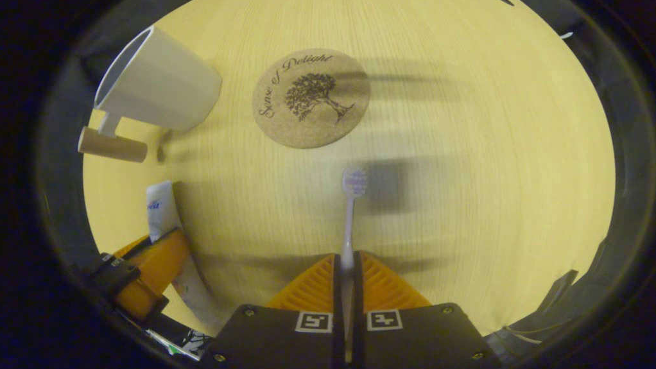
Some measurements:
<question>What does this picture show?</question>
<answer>It shows a wide-angle view of a gripper holding a toothbrush over a light wooden tabletop with a mug, a coaster and a white tube on it.</answer>
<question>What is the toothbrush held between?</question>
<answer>It is held between the two fingers of the gripper.</answer>
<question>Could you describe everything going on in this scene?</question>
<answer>A gripper with black and orange fingers holds a pale toothbrush above a light wood-grain surface. A round brown coaster printed with a tree lies ahead of it, and a white mug with a wooden-looking handle is at the upper left. A white tube, probably toothpaste, lies at the lower left, partly hidden by an orange and black part.</answer>
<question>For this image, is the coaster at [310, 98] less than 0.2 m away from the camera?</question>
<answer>yes</answer>
